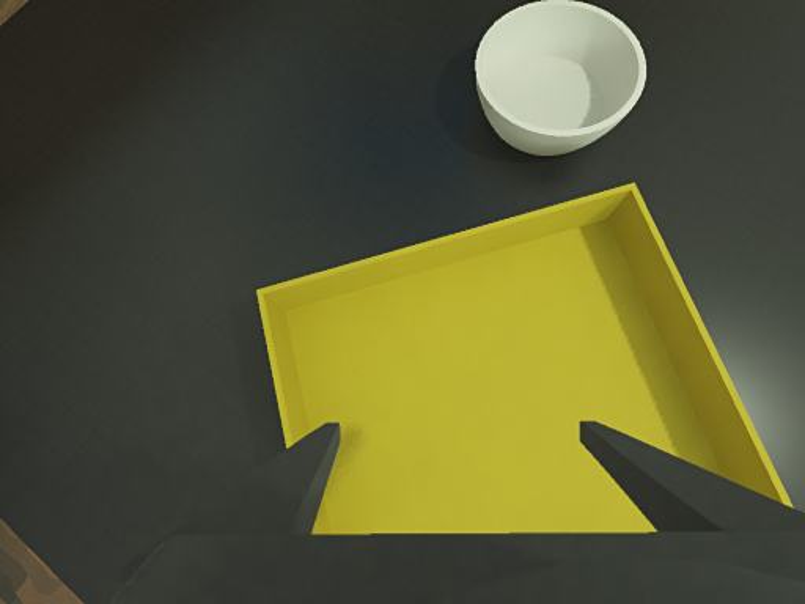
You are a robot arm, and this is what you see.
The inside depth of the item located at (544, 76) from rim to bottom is 37 millimeters.
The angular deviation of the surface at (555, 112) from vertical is 90°.
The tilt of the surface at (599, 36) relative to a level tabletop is 76°.
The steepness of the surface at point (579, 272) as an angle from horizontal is 0°.
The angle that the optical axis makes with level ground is 74°.
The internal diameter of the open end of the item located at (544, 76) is 111 millimeters.
